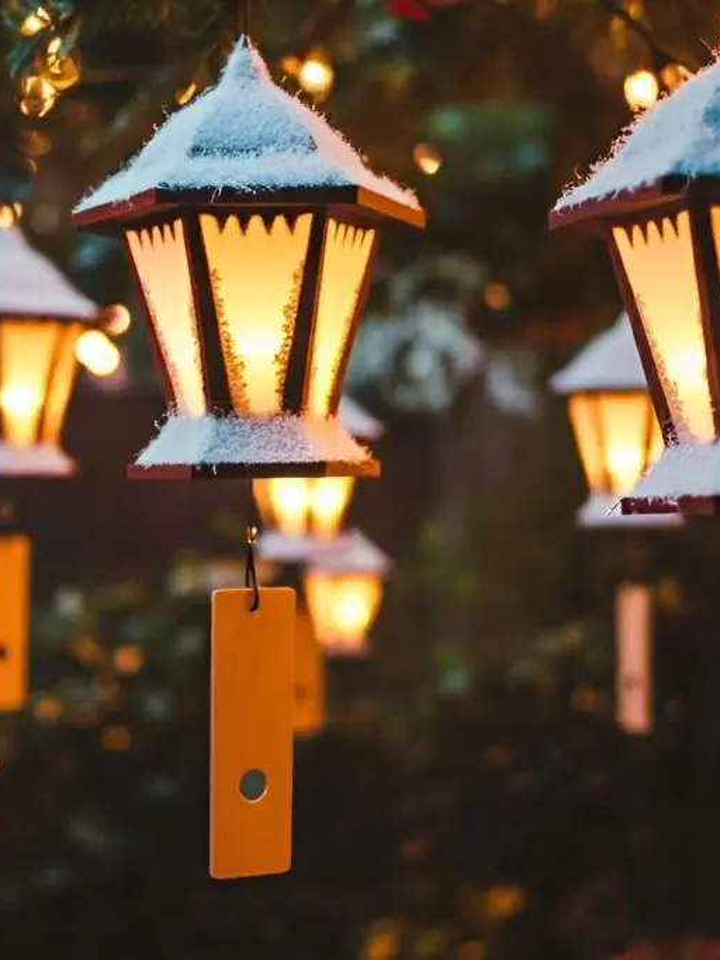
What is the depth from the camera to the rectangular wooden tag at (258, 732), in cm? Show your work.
Opposite edges: (250, 588), (245, 877)
Physical size across the view ~ 34.5 cm
Size in pixels = sqrt((250 - 245)**2 + (877 - 588)**2) = 289 px
Focal length ~ 1500 px
Depth = focal length * physical size / size in pixels = 1500 * 34.5 / 289 = 179.1 cm
